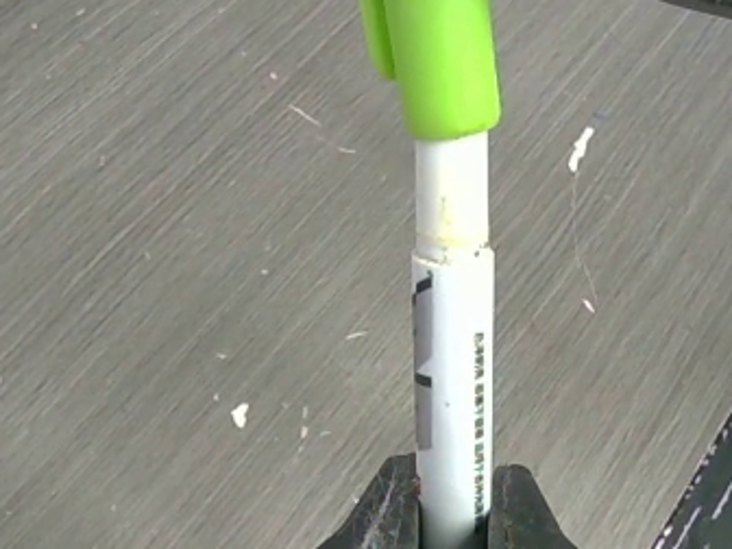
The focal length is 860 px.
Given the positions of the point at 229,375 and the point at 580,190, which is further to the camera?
the point at 580,190

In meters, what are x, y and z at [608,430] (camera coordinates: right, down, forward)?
(0.120, 0.077, 0.409)

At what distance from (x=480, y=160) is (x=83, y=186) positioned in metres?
0.328

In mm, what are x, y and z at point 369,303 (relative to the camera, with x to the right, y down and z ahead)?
(2, 14, 405)

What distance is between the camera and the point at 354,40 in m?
0.457

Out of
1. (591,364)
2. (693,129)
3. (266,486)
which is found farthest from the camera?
(693,129)

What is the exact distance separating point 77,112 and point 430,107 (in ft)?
1.133

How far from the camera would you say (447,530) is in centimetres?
11.0

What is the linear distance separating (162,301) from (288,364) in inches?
2.38

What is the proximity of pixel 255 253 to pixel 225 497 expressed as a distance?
112 mm

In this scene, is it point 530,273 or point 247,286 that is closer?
point 247,286

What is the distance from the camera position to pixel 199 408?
36.9cm

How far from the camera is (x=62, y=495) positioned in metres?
0.344

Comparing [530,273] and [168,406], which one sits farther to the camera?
[530,273]

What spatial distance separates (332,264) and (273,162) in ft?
0.187

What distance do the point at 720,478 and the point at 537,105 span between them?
0.726 ft

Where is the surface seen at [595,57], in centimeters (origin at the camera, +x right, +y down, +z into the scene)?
(13.2, -12.3, 49.4)

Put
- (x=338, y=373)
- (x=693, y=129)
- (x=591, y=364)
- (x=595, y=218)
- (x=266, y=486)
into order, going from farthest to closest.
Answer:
(x=693, y=129) > (x=595, y=218) > (x=591, y=364) > (x=338, y=373) > (x=266, y=486)

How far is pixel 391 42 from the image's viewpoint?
9.5 cm

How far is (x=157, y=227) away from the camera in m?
0.395

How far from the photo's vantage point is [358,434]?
1.247 feet

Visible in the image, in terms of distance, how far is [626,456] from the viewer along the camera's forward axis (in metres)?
0.406

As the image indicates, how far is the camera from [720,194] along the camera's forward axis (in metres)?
0.481
